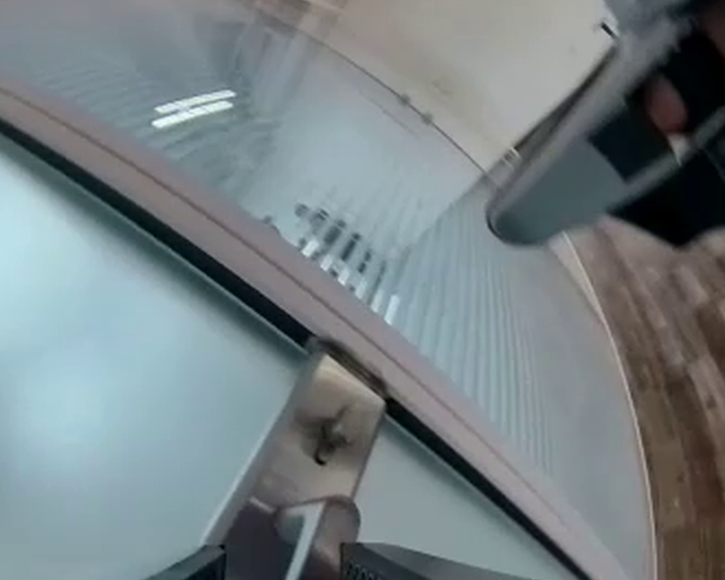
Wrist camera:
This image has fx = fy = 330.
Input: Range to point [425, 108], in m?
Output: 1.22 metres
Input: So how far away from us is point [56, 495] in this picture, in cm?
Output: 10 centimetres
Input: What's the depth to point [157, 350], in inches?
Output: 8 inches
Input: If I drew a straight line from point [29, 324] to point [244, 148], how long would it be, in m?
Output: 0.32 metres
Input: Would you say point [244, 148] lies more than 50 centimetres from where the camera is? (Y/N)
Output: N
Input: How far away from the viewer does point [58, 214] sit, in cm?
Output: 20 centimetres
